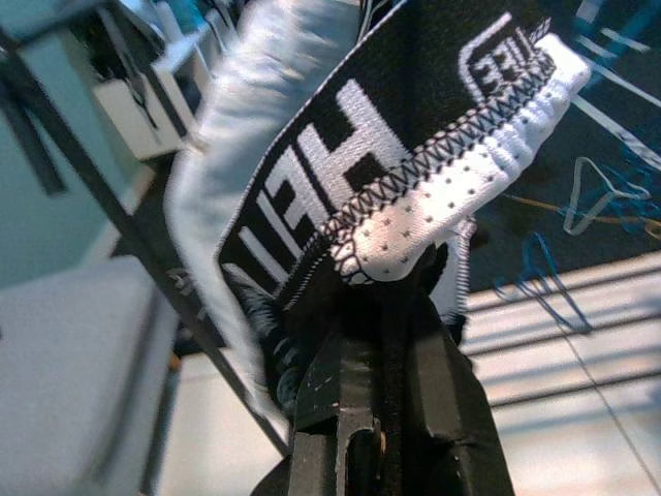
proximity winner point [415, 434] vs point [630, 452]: Point [415, 434].
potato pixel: Potato not visible.
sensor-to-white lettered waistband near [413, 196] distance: 71 mm.
